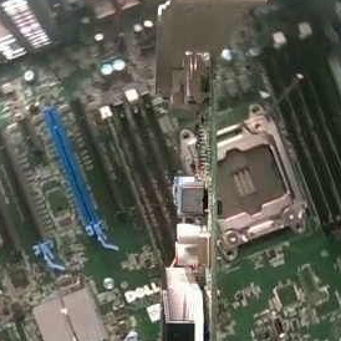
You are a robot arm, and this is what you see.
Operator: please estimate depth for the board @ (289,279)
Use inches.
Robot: 14.4 in
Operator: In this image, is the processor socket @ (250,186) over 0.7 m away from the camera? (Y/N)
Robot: N
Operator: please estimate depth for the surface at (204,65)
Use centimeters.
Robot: 14.9 cm
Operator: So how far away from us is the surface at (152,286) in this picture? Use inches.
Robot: 14.2 in
